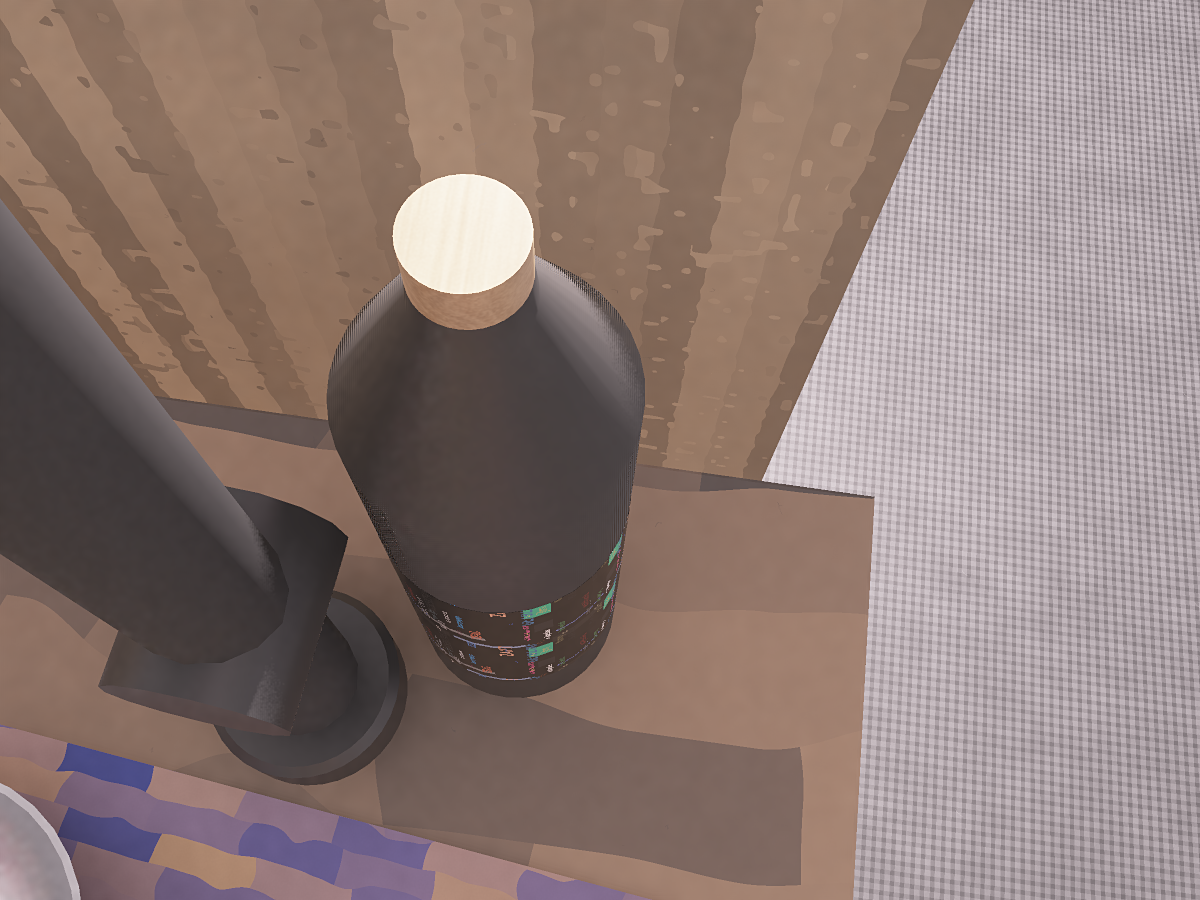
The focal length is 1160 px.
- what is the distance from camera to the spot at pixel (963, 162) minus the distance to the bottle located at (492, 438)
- 58.5 inches
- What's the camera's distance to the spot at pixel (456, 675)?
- 20.5 inches
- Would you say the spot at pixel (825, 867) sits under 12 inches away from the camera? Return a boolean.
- false
